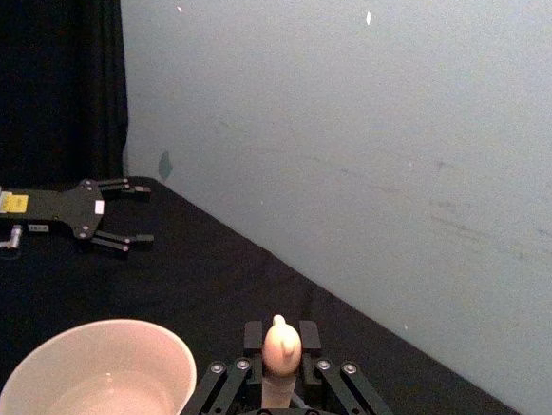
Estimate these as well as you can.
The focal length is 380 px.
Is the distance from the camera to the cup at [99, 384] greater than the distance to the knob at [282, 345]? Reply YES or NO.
YES
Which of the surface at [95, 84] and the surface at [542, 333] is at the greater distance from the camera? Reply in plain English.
The surface at [95, 84] sits farther back.
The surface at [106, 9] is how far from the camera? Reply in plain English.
I'd estimate 0.862m.
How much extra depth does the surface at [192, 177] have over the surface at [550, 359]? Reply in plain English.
The surface at [192, 177] is 0.425m farther back.
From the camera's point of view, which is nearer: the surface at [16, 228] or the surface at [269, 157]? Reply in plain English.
It's the surface at [16, 228].
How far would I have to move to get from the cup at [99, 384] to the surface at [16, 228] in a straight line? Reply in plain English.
About 0.167m.
